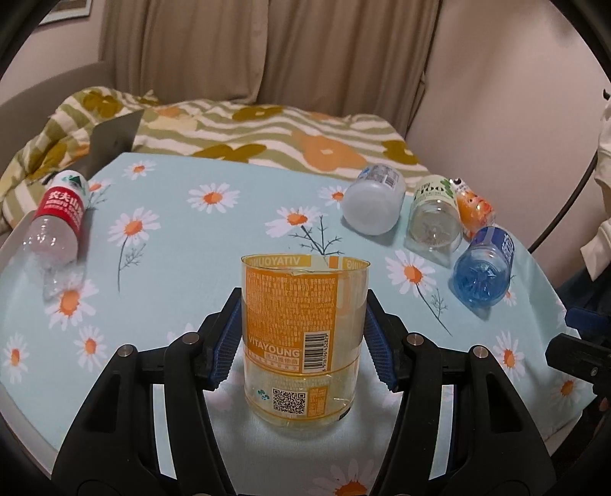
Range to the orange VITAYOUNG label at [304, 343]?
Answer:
The camera sees the orange VITAYOUNG label at [304, 343] at a depth of 7.8 cm.
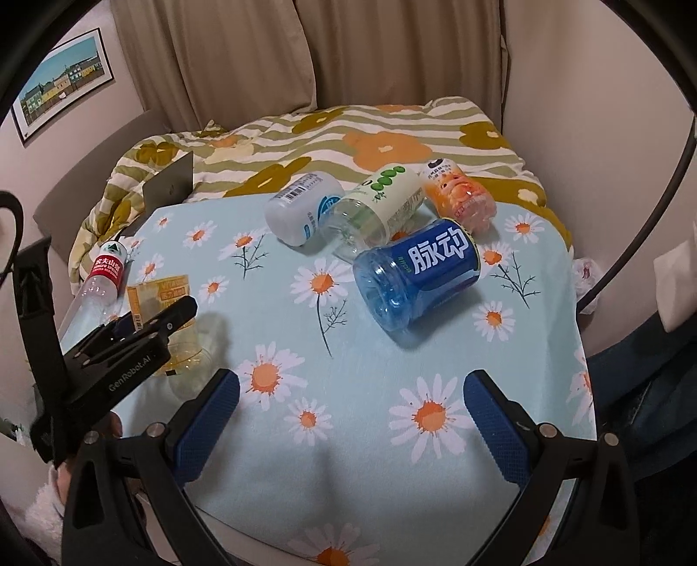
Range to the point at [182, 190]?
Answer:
The camera sees the point at [182, 190] at a depth of 83.3 cm.
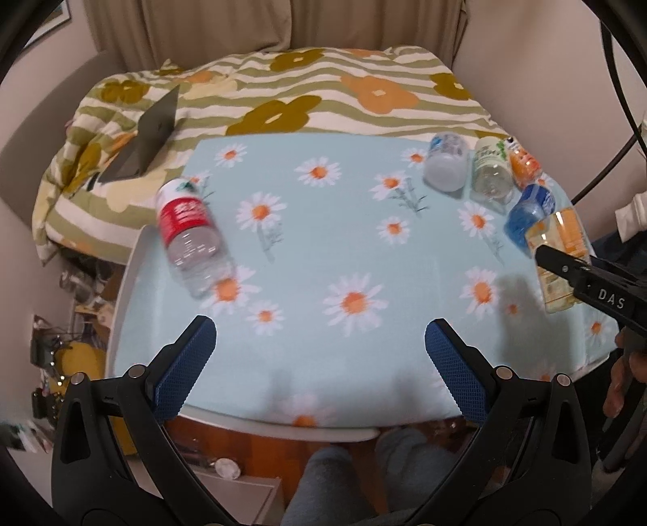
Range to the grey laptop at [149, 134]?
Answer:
The camera sees the grey laptop at [149, 134] at a depth of 55.4 cm.
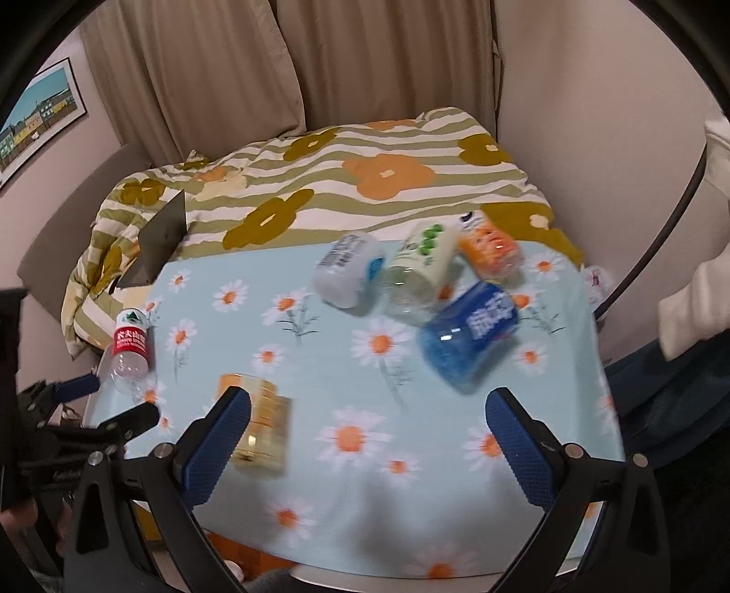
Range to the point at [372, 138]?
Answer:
The camera sees the point at [372, 138] at a depth of 97.7 cm.
